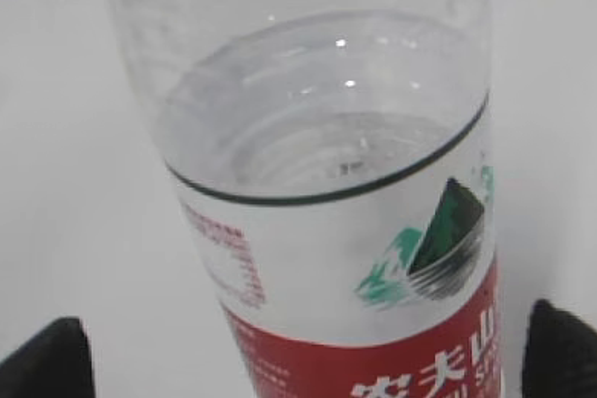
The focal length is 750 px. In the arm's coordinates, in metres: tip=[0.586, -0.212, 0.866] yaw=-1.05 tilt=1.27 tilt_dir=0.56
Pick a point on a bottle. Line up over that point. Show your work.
Bottle: pixel (364, 211)
Spot straight below the gripper: below the picture
Gap right in the picture ≈ 0.011 m
Gap up in the picture ≈ 0.019 m
Picture right, in the arm's axes = (cos(yaw), sin(yaw)) = (cos(-1.05), sin(-1.05)) = (0.498, -0.867)
Picture up, in the arm's axes = (-sin(yaw), cos(yaw)) = (0.867, 0.498)
Move = gap right · picture right + gap up · picture up = 0.011 · (0.498, -0.867) + 0.019 · (0.867, 0.498) = (0.022, 0.000) m
Target = tip + move = (0.586, -0.212) + (0.022, 0.000) = (0.608, -0.212) m
Distance to move = √(0.022² + 0.000²) = 0.022 m
Already lined up (within 0.02 m)? 0.022 ≥ 0.02, so no
